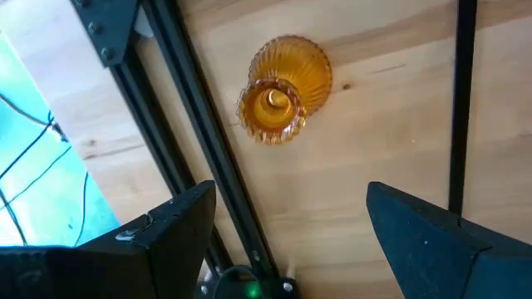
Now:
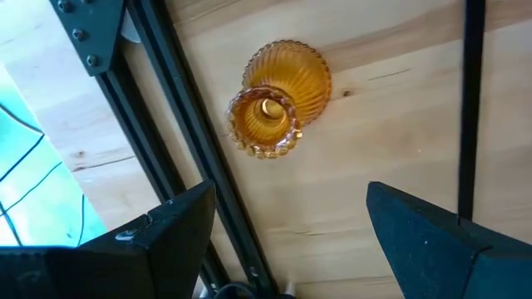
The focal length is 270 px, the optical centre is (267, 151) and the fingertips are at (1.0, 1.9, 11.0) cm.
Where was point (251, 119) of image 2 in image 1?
[259, 108]
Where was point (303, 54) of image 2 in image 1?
[306, 49]
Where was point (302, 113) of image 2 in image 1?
[306, 103]
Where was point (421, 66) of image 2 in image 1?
[416, 61]
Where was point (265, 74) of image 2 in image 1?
[271, 67]
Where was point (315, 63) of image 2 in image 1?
[317, 57]
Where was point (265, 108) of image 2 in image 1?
[271, 98]
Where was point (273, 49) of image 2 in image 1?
[278, 44]
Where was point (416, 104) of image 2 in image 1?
[412, 97]
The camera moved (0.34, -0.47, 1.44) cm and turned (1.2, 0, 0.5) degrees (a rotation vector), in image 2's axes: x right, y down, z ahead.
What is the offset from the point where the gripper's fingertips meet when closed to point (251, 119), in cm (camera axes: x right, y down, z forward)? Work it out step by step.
Match in image 1: (259, 108)
Lens distortion: small
Without the rotation = (259, 108) rotated by (-1.2, 0, -0.5) degrees = (259, 114)
Parallax in x = 259 - 251 = 8 px, too small to triangulate
Depth by eye: about 14.3 cm
Right of the camera = (x - centre x) * depth / focal length = (251 - 267) * 14.3 / 270 = -0.8 cm
Down from the camera = (y - centre y) * depth / focal length = (119 - 151) * 14.3 / 270 = -1.7 cm
From the fingertips = (right, down, depth) - fingertips = (-0.8, -1.7, 14.3) - (1.0, 1.9, 11.0) = (-1.8, -3.6, 3.3) cm
Between the fingers? no
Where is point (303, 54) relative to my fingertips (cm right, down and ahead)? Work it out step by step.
Match in image 1: (306, 49)
Lens distortion: small
Without the rotation = (306, 49) rotated by (-1.2, 0, -0.5) degrees = (305, 55)
Parallax in x = 305 - 303 = 2 px, too small to triangulate
Depth by eye: about 18.3 cm
Right of the camera = (x - centre x) * depth / focal length = (303 - 267) * 18.3 / 270 = 2.4 cm
Down from the camera = (y - centre y) * depth / focal length = (54 - 151) * 18.3 / 270 = -6.6 cm
From the fingertips = (right, down, depth) - fingertips = (2.4, -6.6, 18.3) - (1.0, 1.9, 11.0) = (1.4, -8.5, 7.3) cm
Between the fingers? no
